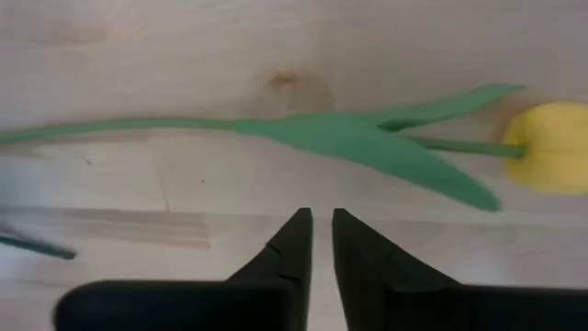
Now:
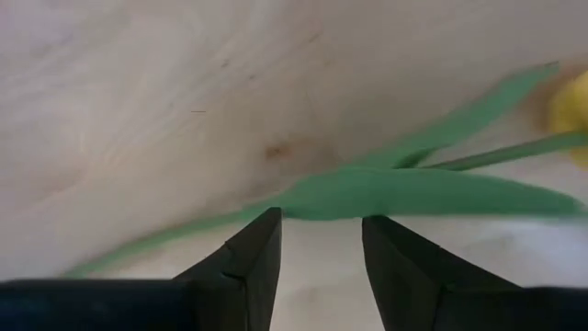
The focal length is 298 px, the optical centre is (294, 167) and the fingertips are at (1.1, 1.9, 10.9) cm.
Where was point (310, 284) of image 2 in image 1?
[266, 211]
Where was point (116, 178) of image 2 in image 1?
[132, 53]
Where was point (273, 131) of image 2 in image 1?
[287, 59]
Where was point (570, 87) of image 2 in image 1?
[529, 111]
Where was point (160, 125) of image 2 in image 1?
[191, 18]
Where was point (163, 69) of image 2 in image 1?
out of view
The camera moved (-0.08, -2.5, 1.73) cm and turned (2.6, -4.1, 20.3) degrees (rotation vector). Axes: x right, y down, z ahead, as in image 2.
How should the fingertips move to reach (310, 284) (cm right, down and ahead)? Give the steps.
Same point in image 1: (266, 211)
Lens distortion: small
Without the rotation = (266, 211) rotated by (-2.6, 4.1, -20.3) degrees = (306, 228)
Disparity in y = 228 − 284 = -56 px
Pixels from centre = 228 − 167 = 61 px
Depth = (focal length × move down − pixels from centre × move ahead) / disparity = (298 × (-2.5) − 61 × 1.73) / (-56) = (-745 − 105.53) / (-56) = -850.53 / (-56) = 15.2 cm
Right of the camera = (x − centre x) × depth / focal length = (310 − 294) × 15.2 / 298 = 0.8 cm
Down from the camera = (y − centre y) × depth / focal length = (284 − 167) × 15.2 / 298 = 6.0 cm
From the fingertips = (right, down, depth) − fingertips = (0.8, 6.0, 15.2) − (1.1, 1.9, 10.9) = (-0.3, 4.1, 4.3) cm
Between the fingers? no
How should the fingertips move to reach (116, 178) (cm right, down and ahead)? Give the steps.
Same point in image 1: (132, 53)
Lens distortion: small
Without the rotation = (132, 53) rotated by (-2.6, 4.1, -20.3) degrees = (135, 128)
Disparity in y = 128 − 178 = -50 px
Pixels from centre = 128 − 167 = -39 px
Depth = (focal length × move down − pixels from centre × move ahead) / disparity = (298 × (-2.5) − (-39) × 1.73) / (-50) = (-745 − (-67.47)) / (-50) = -677.53 / (-50) = 13.6 cm
Right of the camera = (x − centre x) × depth / focal length = (116 − 294) × 13.6 / 298 = -8.1 cm
Down from the camera = (y − centre y) × depth / focal length = (178 − 167) × 13.6 / 298 = 0.5 cm
From the fingertips = (right, down, depth) − fingertips = (-8.1, 0.5, 13.6) − (1.1, 1.9, 10.9) = (-9.2, -1.4, 2.7) cm
Between the fingers? no
